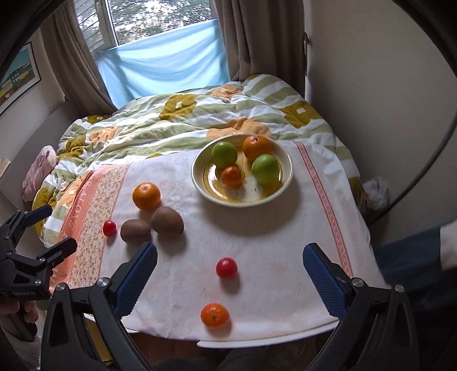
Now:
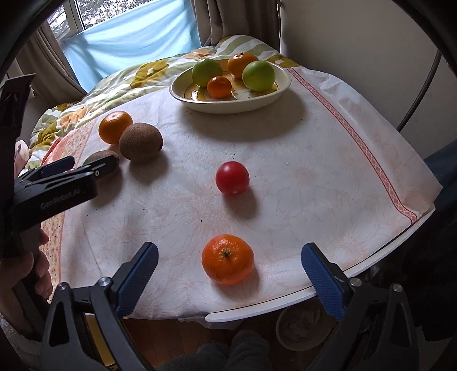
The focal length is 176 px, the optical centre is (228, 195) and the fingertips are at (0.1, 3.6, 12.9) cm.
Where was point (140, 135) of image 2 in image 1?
[167, 223]
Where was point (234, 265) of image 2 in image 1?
[216, 322]
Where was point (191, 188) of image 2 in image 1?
[200, 266]
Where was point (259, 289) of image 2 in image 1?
[229, 334]
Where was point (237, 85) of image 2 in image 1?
[248, 169]
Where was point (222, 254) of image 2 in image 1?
[211, 315]
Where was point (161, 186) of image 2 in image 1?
[181, 260]
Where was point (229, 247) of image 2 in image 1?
[215, 312]
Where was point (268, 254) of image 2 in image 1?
[240, 316]
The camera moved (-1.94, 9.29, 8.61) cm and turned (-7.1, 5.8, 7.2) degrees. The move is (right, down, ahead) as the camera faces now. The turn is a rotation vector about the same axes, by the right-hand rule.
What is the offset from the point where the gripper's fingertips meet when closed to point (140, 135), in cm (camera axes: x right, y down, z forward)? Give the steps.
In image 1: (167, 223)
Lens distortion: too large to triangulate
Depth ≈ 17.6 cm
Right of the camera ≈ -10.2 cm
Down from the camera ≈ -6.9 cm
Offset = (right, down, depth) - fingertips = (-10.2, -6.9, 17.6) - (0.1, 3.6, 12.9) = (-10.3, -10.5, 4.7) cm
Between the fingers? no
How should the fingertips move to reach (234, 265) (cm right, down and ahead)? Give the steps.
In image 1: (216, 322)
Lens distortion: too large to triangulate
Depth ≈ 11.0 cm
Right of the camera ≈ 0.4 cm
Down from the camera ≈ 4.7 cm
Offset = (right, down, depth) - fingertips = (0.4, 4.7, 11.0) - (0.1, 3.6, 12.9) = (0.3, 1.1, -1.9) cm
Between the fingers? yes
